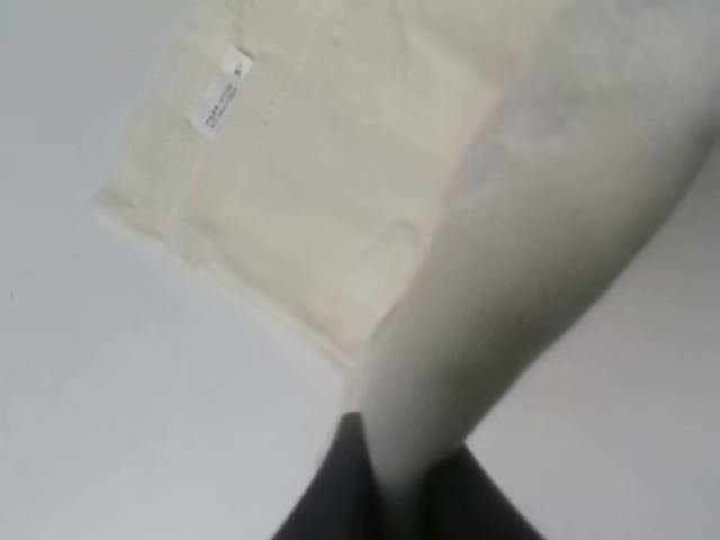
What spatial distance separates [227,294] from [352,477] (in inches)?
5.43

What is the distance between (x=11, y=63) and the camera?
23.6cm

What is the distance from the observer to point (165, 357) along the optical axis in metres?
0.230

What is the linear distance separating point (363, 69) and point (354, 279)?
65 millimetres

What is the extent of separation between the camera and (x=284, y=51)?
0.705ft

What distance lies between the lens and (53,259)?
0.237 metres

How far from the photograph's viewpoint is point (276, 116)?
217 millimetres

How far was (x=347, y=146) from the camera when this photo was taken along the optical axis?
0.696ft

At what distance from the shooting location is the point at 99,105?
0.753 feet

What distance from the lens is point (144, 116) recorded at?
0.226 metres

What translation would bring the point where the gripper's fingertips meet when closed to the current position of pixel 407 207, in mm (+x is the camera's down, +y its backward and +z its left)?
(-51, -85, -9)

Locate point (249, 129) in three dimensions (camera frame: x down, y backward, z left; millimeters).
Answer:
(-46, -219, 37)

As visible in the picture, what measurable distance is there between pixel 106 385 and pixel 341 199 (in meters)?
0.104

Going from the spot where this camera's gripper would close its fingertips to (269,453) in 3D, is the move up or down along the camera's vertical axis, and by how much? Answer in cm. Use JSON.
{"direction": "down", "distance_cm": 2.9}

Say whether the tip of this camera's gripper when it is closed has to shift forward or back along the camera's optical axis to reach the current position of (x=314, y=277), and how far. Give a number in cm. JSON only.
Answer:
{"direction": "forward", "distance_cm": 9.3}

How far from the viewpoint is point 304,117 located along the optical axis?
215mm

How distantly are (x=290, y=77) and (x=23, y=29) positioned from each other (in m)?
0.097

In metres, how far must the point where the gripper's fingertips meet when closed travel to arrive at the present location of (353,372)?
0.093

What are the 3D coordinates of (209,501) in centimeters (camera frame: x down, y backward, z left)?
(7.6, -23.0, 5.2)

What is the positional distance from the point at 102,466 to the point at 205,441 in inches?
1.56

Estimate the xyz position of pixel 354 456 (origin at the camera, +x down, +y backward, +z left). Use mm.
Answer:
(27, -101, 2)

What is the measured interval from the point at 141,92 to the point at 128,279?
0.062 metres
